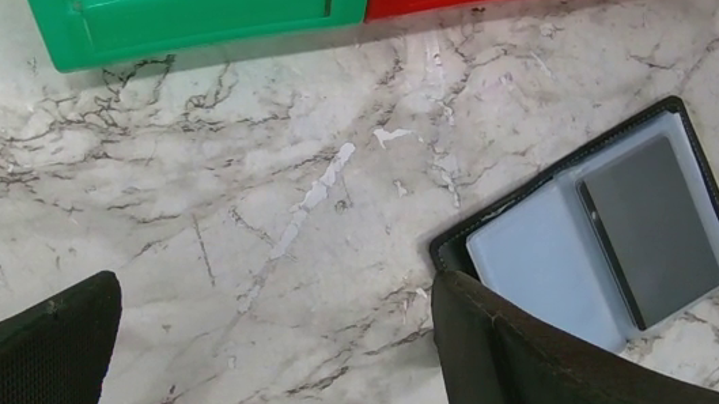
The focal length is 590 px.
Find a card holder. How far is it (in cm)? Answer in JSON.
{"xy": [605, 244], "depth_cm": 28.8}
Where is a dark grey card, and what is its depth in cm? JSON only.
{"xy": [636, 195], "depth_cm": 28.9}
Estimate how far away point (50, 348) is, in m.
0.11
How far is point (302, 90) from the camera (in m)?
0.26
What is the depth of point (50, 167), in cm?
24.2
